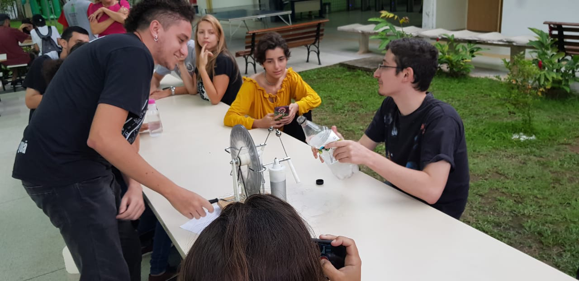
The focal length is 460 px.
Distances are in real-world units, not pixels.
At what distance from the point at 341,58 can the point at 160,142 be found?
663cm

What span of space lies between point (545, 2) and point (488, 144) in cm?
535

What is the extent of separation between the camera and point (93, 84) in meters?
1.54

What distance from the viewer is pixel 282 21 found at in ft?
52.8

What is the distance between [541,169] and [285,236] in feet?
11.4

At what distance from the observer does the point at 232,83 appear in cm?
359

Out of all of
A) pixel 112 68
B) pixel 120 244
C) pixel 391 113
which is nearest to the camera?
pixel 112 68

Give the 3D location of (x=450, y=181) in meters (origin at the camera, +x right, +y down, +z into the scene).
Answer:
(0.67, 0.17, 1.91)

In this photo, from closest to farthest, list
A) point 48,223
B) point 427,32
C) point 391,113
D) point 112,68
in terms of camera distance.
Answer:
point 112,68 < point 391,113 < point 48,223 < point 427,32

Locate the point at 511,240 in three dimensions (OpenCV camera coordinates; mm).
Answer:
(1347, 608, 2779)

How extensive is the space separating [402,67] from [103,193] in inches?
52.2

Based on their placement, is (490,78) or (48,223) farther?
(490,78)

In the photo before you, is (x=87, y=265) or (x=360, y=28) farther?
(x=360, y=28)

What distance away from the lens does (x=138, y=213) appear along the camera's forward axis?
1.90m

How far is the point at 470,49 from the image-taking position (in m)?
6.85

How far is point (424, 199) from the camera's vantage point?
1731mm

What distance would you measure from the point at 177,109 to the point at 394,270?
7.89 ft

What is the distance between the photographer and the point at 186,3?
1.74 m

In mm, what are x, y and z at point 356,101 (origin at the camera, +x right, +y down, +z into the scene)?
(872, -511, 5984)

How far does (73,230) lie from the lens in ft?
5.35

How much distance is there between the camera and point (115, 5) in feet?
14.0

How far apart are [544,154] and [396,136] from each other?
247cm

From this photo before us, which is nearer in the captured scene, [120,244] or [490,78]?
[120,244]
